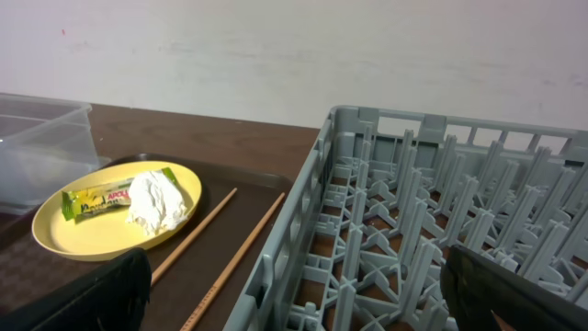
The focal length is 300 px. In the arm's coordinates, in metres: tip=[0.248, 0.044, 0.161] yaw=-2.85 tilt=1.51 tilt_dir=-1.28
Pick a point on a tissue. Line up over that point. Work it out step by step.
Tissue: pixel (154, 201)
Spot straight below the gripper: below the picture
Gap right in the picture ≈ -0.164 m
Gap up in the picture ≈ 0.222 m
Picture right, in the arm's axes = (cos(yaw), sin(yaw)) = (cos(-2.85), sin(-2.85)) = (-0.958, -0.287)
Picture up, in the arm's axes = (-sin(yaw), cos(yaw)) = (0.287, -0.958)
Move = gap right × picture right + gap up × picture up = -0.164 × (-0.958, -0.287) + 0.222 × (0.287, -0.958) = (0.221, -0.166) m
Target = tip + move = (0.248, 0.044) + (0.221, -0.166) = (0.469, -0.122) m
Length of the move = √(0.221² + (-0.166)²) = 0.276 m
Lined up to begin with (within 0.02 m)? 0.276 ≥ 0.02, so no
